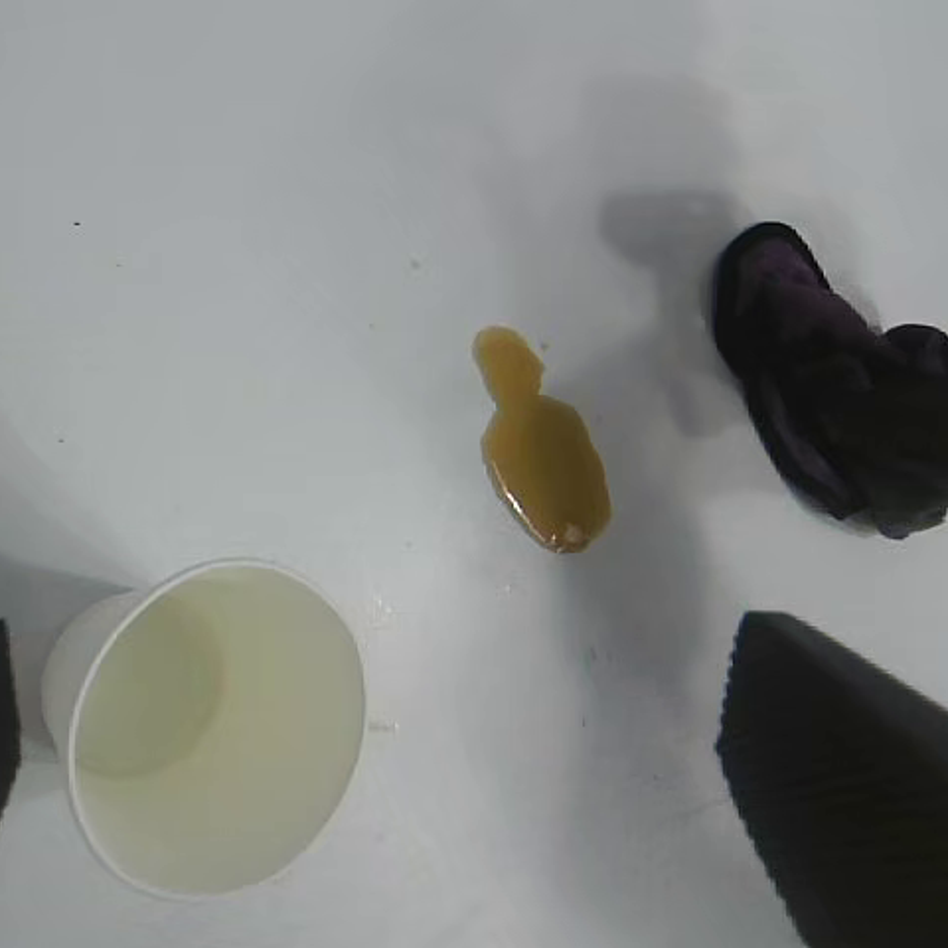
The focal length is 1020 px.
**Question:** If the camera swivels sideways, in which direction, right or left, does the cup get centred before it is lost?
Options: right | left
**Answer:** left

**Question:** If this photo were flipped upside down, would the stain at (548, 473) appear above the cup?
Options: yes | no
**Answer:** no

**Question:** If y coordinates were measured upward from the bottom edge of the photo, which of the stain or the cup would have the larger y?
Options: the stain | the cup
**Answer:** the stain

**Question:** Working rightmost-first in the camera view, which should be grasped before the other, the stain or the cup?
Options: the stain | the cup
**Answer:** the stain

